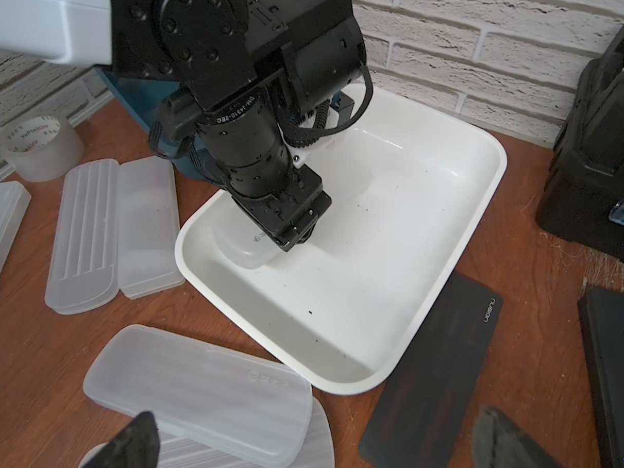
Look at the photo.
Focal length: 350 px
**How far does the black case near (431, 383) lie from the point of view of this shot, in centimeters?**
About 31.8 centimeters from the camera.

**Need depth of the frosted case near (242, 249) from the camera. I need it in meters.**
About 0.389 meters.

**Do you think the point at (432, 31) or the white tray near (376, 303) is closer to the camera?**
The white tray near (376, 303) is closest.

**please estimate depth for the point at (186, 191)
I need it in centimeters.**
I'd estimate 49.5 centimeters.

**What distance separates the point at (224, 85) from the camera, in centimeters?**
19.7 centimeters or so.

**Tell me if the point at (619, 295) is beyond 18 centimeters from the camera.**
yes

